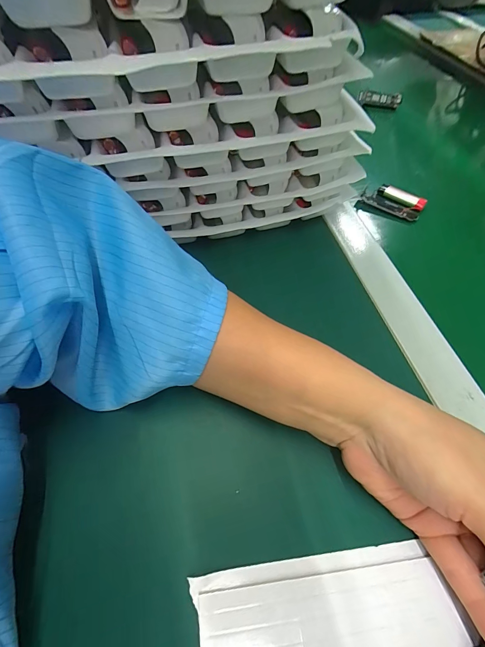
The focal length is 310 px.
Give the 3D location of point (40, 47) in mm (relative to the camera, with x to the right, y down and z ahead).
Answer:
(-116, -158, 180)

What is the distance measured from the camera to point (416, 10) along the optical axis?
31.64 inches

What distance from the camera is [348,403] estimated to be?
0.169 metres

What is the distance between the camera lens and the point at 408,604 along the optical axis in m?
0.162

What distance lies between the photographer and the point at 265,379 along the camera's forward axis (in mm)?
183

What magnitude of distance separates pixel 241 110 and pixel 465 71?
702 mm

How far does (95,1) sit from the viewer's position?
0.215 metres

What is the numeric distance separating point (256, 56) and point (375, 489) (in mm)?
256

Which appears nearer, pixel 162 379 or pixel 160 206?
pixel 162 379

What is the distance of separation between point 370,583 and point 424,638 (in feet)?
0.102

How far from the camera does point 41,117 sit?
0.187 m

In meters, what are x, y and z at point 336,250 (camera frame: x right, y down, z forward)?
(0.103, -0.080, 0.345)

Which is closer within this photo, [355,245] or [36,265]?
[36,265]

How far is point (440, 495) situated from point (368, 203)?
1.053ft

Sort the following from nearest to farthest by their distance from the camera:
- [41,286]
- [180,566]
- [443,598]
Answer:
[41,286] → [443,598] → [180,566]

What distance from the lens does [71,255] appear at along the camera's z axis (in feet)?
0.524

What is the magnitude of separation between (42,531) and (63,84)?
252mm

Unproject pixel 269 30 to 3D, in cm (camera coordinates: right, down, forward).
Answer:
(1.7, -18.7, 20.1)

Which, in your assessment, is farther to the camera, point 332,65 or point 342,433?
point 332,65

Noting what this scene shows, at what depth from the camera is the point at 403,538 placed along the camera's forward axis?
18.0cm

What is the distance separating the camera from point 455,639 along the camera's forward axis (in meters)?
0.156

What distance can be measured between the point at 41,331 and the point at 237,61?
0.603ft

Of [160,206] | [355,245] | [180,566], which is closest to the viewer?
[180,566]
